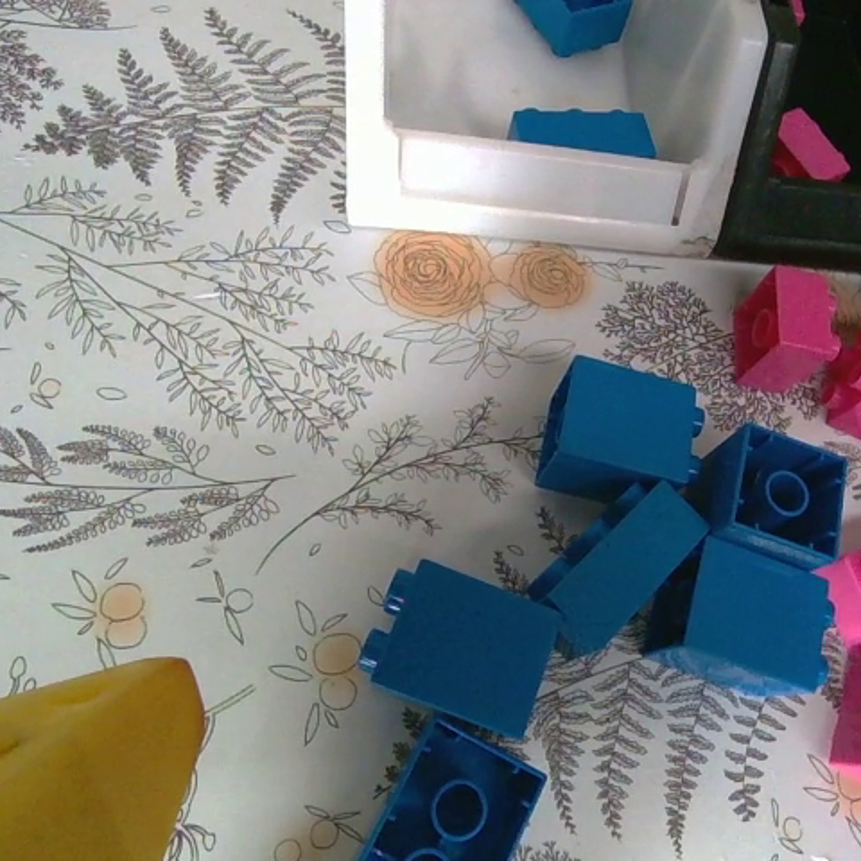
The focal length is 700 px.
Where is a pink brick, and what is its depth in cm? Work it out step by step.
Location: (784, 339)
Endpoints: (784, 267), (789, 386)
Size in pixels = √((789 - 784)² + (386 - 267)²) = 119 px
Physical size ≈ 4.0 cm
Depth = focal length · physical size / size in pixels = 700 · 4.0 / 119 = 23.5 cm
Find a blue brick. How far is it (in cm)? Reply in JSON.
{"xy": [461, 802], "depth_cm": 16.7}
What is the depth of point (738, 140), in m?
0.218
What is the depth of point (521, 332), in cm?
24.1
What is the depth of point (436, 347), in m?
0.232
